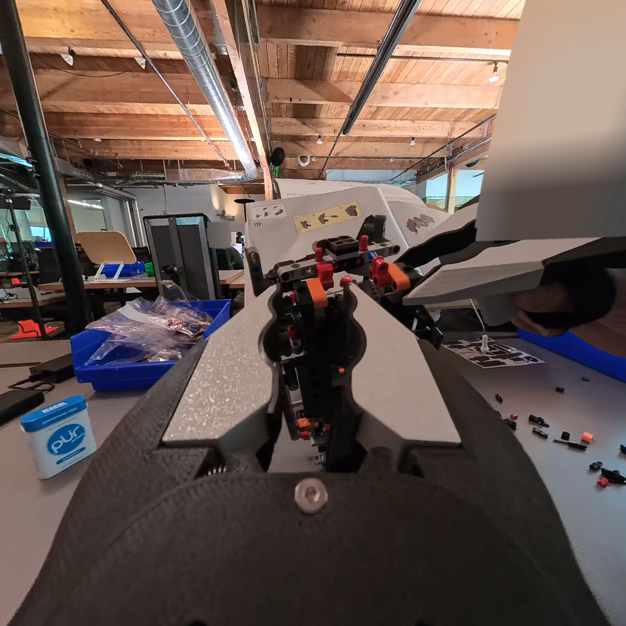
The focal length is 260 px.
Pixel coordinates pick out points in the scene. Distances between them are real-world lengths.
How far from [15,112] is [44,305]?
5.24 metres

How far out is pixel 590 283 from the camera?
0.13 m

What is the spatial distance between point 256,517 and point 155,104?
5.50 metres

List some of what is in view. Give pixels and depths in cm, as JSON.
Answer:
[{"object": "grey table", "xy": [558, 389], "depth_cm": 44.0}, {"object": "open instruction booklet", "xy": [305, 216], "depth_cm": 41.5}, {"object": "blue bin", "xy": [135, 372], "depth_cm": 44.5}, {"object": "sticker sheet", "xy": [491, 352], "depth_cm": 60.1}]

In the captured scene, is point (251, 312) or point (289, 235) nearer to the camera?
point (251, 312)

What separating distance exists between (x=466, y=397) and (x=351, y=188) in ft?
1.40

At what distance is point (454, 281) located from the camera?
14.1cm

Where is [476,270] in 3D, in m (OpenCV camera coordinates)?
(0.085, -0.022, 0.137)

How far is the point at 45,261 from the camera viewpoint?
2.62 meters

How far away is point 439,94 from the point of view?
4.21 meters

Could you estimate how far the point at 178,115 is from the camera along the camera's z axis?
494.4cm

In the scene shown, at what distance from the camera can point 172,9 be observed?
1.88 meters

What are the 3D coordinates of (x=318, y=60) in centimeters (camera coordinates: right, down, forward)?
(7.8, -346.2, 360.1)

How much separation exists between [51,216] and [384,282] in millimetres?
1036

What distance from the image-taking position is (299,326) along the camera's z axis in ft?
0.48

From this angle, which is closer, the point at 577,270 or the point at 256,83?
the point at 577,270

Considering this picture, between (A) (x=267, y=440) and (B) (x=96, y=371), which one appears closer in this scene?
(A) (x=267, y=440)

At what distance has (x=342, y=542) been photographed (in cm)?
4.3
